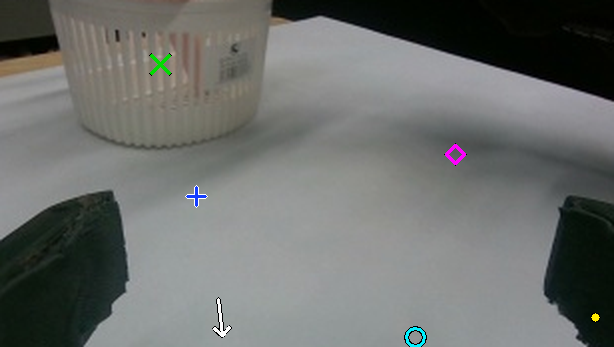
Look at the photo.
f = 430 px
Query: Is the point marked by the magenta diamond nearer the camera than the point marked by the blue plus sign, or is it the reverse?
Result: The point marked by the blue plus sign.
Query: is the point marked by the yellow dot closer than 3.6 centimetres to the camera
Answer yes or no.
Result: No.
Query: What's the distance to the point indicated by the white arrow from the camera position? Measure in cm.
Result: 18.3 centimetres.
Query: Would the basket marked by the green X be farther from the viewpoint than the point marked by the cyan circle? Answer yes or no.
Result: Yes.
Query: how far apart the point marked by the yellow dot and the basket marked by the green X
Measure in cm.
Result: 25.9 centimetres.
